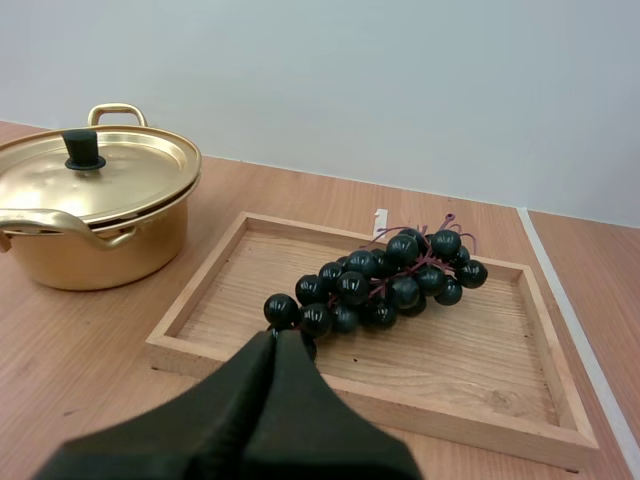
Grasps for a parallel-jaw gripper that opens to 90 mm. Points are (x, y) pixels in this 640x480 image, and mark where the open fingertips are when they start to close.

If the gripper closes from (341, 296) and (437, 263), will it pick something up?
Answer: No

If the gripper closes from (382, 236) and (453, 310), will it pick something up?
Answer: Yes

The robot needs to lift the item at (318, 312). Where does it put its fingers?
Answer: [[380, 242], [408, 325]]

